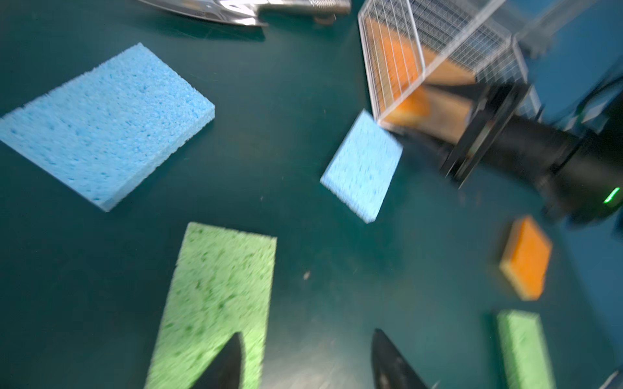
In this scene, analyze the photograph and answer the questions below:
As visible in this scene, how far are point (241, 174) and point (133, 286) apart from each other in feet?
0.38

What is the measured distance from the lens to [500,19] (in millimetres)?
453

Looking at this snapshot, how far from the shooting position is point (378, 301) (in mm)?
235

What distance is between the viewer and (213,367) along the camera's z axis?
0.07 meters

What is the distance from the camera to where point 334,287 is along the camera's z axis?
0.22 meters

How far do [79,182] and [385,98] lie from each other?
0.32 m

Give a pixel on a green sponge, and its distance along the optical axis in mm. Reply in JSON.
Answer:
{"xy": [216, 303], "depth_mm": 154}

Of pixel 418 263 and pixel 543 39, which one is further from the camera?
pixel 543 39

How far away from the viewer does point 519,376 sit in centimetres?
26.9

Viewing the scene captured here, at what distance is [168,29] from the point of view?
21.6cm

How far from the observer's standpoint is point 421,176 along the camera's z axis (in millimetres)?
318

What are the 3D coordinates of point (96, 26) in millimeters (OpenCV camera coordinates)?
(-183, -151, 190)

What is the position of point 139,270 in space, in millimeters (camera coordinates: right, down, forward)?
(-123, 40, 159)

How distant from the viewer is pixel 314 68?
28.6 cm

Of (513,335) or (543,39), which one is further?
(543,39)

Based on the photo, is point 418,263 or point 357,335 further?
point 418,263

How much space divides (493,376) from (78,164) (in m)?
0.47
